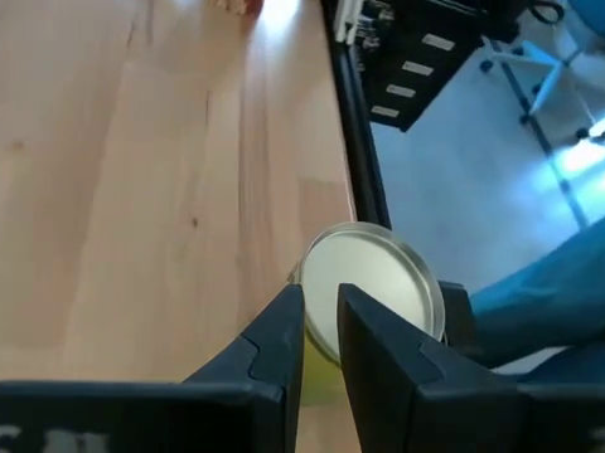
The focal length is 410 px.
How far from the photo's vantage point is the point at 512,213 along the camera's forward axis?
6.158 ft

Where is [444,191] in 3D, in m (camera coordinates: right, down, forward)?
(0.598, -0.146, 1.769)

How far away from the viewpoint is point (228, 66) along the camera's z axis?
0.362 metres

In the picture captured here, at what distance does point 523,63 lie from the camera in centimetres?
252.3

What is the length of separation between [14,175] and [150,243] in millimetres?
93

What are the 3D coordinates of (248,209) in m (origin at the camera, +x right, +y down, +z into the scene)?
(-0.039, -0.012, 0.292)

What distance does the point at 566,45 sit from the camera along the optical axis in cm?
240.6

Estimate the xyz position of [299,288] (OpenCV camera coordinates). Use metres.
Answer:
(-0.001, 0.016, 0.102)

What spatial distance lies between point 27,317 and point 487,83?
2.654 meters

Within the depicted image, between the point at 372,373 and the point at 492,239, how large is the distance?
1830 mm

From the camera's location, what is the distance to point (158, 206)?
266 millimetres

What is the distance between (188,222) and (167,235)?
0.018 meters

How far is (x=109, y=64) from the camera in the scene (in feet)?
1.024

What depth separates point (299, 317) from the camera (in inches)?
3.29

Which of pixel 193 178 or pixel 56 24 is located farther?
pixel 56 24

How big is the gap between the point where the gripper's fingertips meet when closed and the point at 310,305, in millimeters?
52

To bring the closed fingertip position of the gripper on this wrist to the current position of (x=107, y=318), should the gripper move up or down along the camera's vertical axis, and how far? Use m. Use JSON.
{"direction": "down", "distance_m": 0.032}

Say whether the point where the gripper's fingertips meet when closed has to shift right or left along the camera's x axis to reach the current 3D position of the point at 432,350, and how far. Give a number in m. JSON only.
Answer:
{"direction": "right", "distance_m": 0.018}

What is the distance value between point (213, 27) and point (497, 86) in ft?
8.074

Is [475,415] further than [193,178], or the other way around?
[193,178]

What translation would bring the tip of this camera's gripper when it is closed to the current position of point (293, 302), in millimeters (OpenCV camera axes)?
(-6, -3, -18)

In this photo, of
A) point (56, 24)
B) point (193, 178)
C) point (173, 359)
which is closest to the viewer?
point (173, 359)

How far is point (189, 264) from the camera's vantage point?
255 millimetres

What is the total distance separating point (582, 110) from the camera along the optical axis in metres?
2.576

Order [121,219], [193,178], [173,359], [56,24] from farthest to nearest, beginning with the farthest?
1. [56,24]
2. [193,178]
3. [121,219]
4. [173,359]

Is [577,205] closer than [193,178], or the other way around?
[193,178]

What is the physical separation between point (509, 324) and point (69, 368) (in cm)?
68.7
